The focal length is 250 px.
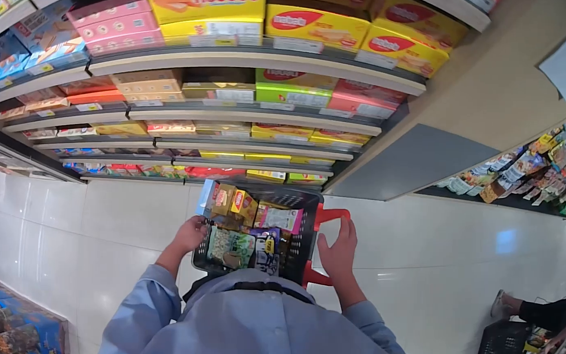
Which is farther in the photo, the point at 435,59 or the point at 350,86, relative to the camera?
the point at 350,86

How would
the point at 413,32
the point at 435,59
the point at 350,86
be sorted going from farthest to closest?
the point at 350,86 → the point at 435,59 → the point at 413,32

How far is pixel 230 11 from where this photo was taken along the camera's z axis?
369 mm

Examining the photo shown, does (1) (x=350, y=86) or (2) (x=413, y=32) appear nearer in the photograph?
(2) (x=413, y=32)

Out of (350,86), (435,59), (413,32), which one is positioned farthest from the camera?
(350,86)

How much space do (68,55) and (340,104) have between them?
736 millimetres

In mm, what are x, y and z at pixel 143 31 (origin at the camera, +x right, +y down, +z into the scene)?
(-265, -300, 380)

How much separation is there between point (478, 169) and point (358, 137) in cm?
79.4

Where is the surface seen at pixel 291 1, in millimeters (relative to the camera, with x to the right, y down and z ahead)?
(28, -335, 392)

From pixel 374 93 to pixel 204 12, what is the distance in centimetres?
47.6

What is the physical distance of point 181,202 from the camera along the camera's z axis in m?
1.343

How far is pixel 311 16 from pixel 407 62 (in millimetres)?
229

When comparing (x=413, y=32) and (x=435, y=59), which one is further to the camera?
(x=435, y=59)

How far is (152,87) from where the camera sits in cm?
58.7

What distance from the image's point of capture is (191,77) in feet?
2.051

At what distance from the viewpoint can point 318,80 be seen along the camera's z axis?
0.600 metres

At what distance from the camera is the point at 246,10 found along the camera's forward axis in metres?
0.372

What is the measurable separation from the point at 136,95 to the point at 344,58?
0.575m

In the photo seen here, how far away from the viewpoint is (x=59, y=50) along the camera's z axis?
37.4 cm

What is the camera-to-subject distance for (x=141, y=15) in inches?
13.37

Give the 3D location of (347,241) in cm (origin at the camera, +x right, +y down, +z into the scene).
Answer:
(15.7, 15.0, 56.9)

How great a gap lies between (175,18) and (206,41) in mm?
81

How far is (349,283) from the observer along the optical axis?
48.9 centimetres
